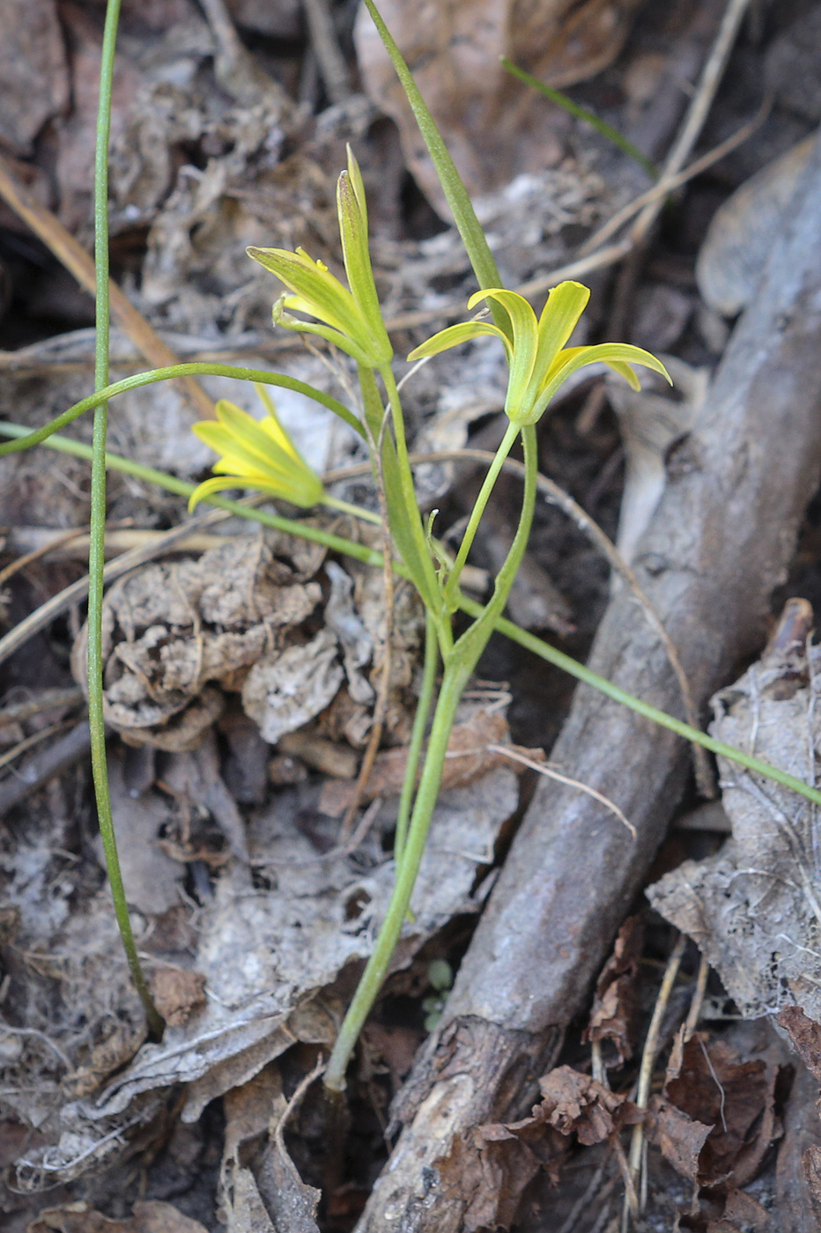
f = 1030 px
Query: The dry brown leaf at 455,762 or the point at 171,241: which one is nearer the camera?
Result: the dry brown leaf at 455,762
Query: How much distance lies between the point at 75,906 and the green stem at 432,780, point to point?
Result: approx. 50mm
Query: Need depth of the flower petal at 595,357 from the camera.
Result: approx. 91mm
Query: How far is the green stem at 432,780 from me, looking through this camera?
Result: approx. 105mm
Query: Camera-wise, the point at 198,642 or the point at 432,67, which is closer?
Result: the point at 198,642
